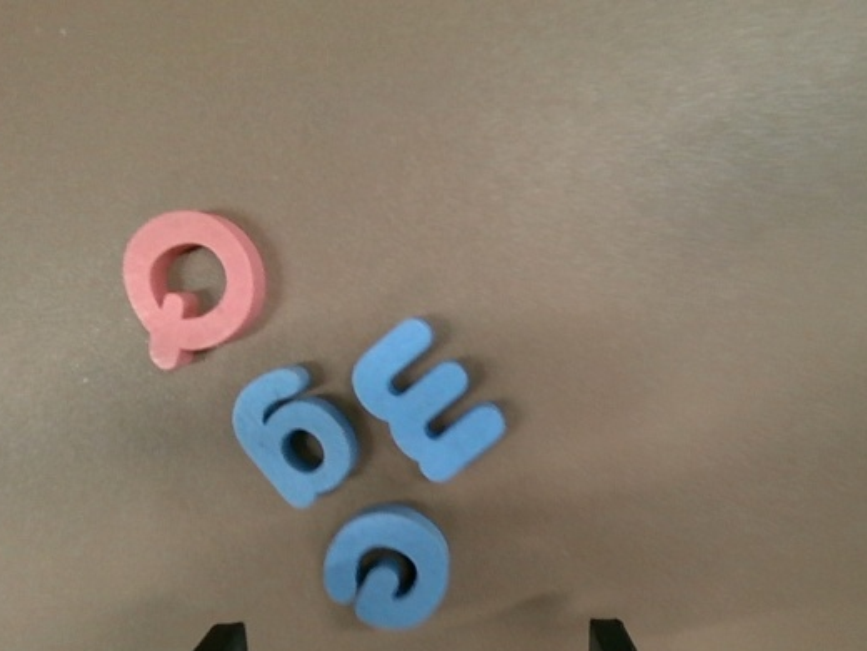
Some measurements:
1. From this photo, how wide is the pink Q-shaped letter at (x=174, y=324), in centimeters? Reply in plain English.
Roughly 3.3 centimetres.
